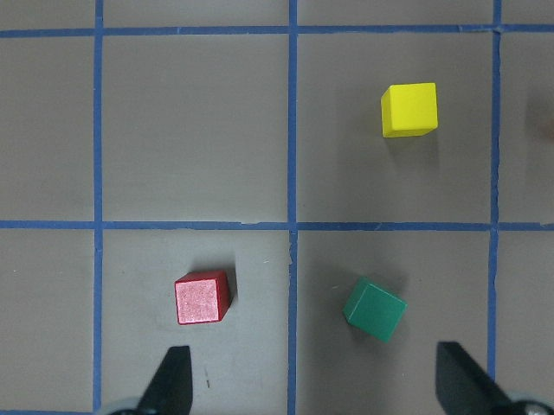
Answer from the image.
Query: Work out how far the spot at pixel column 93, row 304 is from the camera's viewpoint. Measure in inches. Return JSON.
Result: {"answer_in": 19.6}
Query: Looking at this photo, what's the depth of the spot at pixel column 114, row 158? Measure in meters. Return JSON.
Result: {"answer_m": 0.495}
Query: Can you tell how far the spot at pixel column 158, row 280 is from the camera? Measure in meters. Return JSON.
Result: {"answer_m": 0.495}
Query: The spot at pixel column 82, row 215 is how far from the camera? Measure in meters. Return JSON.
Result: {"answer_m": 0.497}
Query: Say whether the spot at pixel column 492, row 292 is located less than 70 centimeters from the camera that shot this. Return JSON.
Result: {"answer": true}
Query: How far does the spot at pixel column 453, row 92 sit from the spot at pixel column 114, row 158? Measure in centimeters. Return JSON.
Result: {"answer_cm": 42.0}
